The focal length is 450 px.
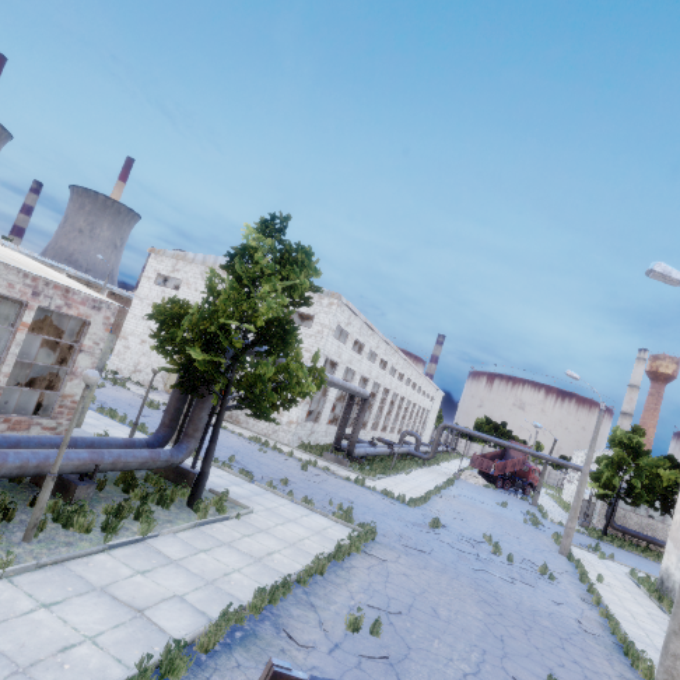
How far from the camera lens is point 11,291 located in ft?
37.9

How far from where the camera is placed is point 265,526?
13701 mm

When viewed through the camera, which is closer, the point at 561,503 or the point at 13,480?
the point at 13,480

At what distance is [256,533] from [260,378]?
451 cm

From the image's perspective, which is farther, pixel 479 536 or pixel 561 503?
pixel 561 503

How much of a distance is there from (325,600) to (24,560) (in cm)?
610

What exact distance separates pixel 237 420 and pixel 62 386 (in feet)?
66.1

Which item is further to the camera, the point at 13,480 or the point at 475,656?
the point at 13,480

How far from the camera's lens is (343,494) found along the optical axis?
71.3 feet

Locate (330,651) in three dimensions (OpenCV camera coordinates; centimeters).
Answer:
(-17, 584, 826)

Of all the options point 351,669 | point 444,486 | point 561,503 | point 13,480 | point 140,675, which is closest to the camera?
point 140,675

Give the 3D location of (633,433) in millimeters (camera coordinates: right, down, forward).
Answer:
(25338, 8122, 38328)

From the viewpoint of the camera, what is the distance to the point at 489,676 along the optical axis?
9.20 metres

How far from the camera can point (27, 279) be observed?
11829mm

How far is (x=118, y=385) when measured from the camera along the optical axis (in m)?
32.5

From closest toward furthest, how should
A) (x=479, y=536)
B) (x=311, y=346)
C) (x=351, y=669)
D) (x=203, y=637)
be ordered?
1. (x=203, y=637)
2. (x=351, y=669)
3. (x=479, y=536)
4. (x=311, y=346)

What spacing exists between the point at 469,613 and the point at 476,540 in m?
9.74

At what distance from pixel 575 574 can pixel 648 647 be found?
7.14m

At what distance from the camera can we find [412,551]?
52.8 feet

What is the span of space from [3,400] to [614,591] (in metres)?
26.0

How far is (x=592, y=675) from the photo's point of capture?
10.9m

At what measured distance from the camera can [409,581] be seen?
1312cm

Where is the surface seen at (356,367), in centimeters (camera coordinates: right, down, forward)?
(142, 250, 3966)
